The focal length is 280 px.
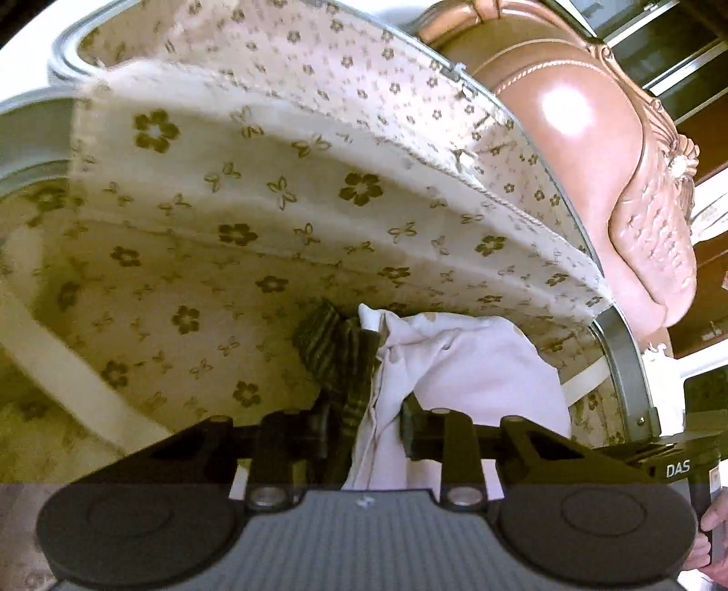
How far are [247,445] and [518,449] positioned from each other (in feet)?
0.264

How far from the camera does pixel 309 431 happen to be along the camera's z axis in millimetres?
94

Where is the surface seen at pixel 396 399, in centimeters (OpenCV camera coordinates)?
(1.2, 3.7, 11.7)

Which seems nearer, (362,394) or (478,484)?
(478,484)

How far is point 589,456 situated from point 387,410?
3.02 inches

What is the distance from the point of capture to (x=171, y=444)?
69 mm

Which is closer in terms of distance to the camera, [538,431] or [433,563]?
[433,563]

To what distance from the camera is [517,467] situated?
6.6 cm

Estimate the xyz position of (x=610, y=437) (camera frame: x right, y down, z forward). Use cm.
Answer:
(26.3, 13.8, 22.2)

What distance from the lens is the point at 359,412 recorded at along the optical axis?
112 mm

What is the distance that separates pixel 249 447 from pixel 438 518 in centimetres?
6.1

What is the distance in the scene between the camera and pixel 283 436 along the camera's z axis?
0.082 metres

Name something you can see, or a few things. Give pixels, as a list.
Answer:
- dark striped cloth (337, 350)
- open suitcase (630, 364)
- white folded garment (478, 364)

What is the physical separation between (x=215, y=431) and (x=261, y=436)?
0.015 metres

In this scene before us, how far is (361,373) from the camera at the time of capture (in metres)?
0.116

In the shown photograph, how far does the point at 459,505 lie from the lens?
52 millimetres

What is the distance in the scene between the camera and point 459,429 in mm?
86
